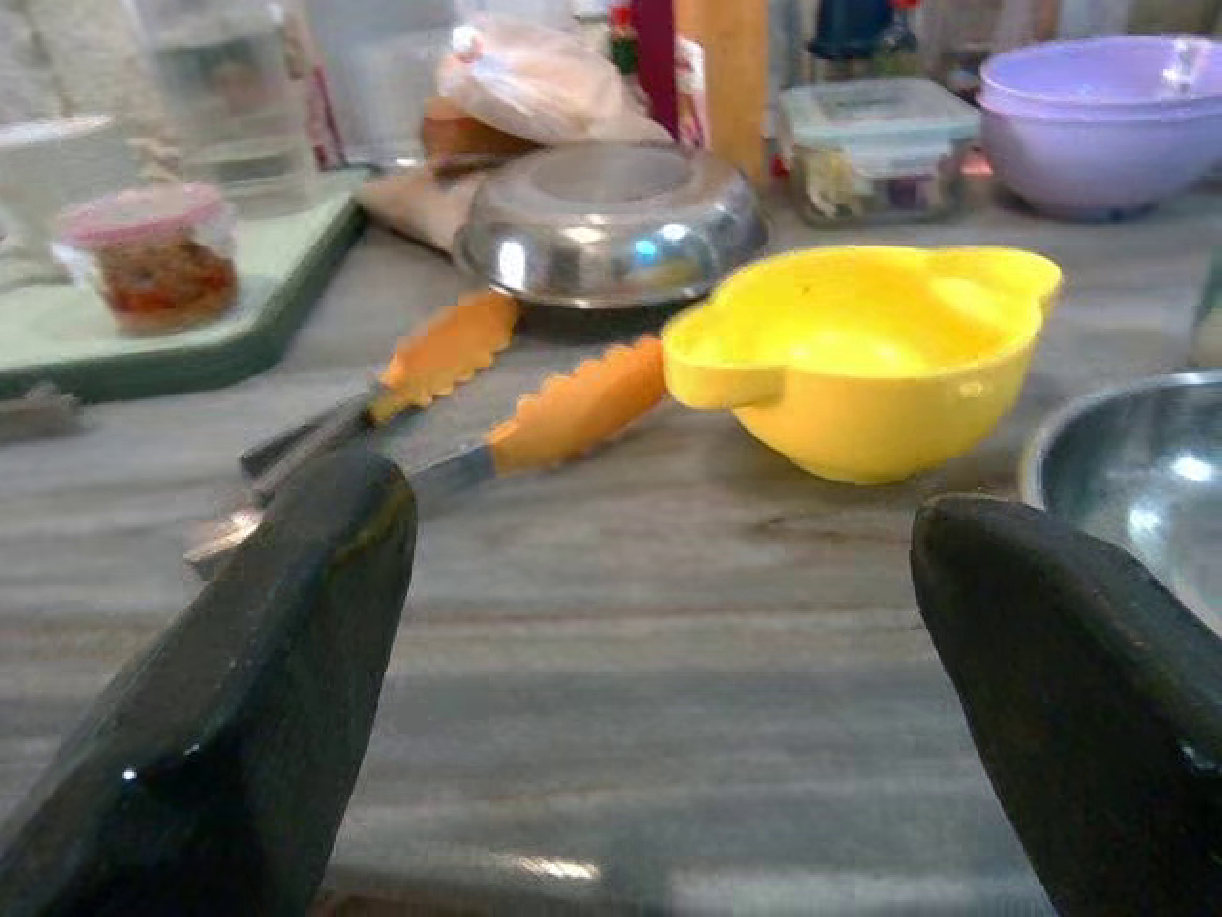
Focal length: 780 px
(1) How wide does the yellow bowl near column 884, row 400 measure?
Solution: 4.1 inches.
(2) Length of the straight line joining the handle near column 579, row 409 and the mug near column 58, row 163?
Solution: 16.0 inches.
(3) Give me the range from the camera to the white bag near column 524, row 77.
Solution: 17.7 inches.
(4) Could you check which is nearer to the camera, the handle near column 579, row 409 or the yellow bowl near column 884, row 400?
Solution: The yellow bowl.
